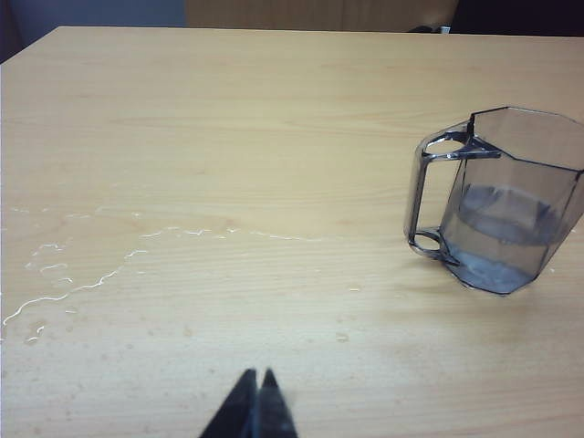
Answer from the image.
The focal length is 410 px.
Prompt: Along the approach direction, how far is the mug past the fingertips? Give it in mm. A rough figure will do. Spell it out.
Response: One hundred forty-one millimetres.

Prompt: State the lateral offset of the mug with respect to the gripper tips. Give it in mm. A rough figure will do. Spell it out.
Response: Right one hundred twenty-six millimetres.

